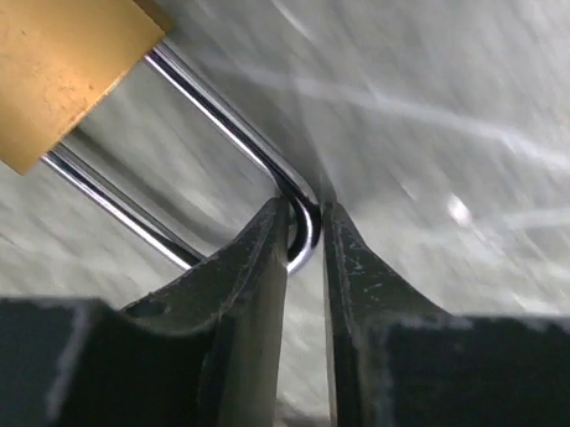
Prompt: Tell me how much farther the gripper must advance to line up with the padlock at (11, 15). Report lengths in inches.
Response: 0.3

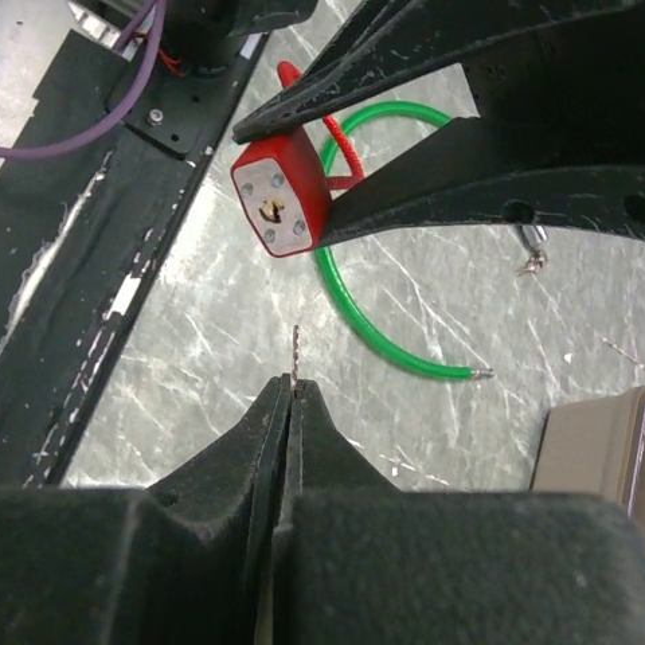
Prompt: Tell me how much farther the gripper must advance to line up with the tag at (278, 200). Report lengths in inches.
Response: 2.2

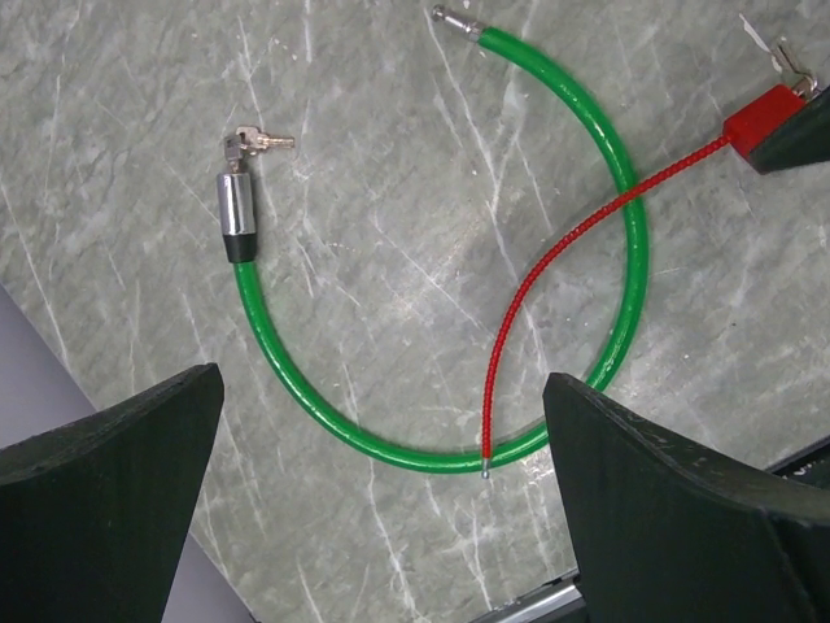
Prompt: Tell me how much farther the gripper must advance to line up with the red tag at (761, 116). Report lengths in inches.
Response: 6.8

